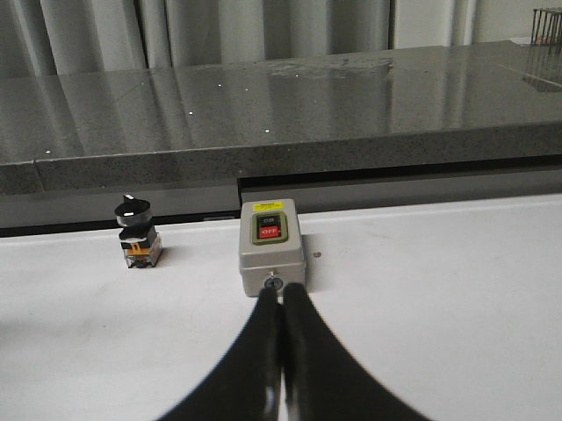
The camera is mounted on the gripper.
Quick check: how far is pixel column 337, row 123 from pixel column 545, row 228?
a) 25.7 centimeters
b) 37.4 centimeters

a

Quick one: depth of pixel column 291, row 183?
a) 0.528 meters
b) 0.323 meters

a

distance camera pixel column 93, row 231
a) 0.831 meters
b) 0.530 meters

b

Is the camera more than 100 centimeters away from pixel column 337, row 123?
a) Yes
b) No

b

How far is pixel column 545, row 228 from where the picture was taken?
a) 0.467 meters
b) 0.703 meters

a

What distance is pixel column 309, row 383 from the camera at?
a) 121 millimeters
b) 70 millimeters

b

